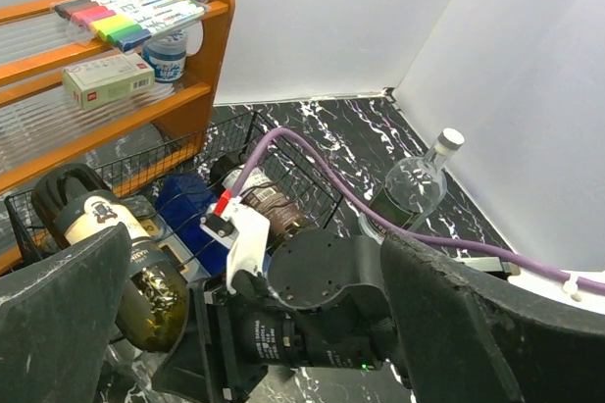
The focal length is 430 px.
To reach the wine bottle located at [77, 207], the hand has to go left.
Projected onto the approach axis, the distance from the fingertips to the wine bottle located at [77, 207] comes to 17.1 cm.
